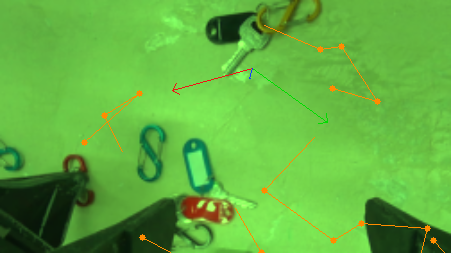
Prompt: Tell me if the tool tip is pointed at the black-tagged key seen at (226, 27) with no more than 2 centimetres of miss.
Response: no

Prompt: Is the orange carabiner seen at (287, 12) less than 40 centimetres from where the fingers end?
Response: yes

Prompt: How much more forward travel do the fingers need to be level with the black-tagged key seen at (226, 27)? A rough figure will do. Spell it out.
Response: eighteen centimetres

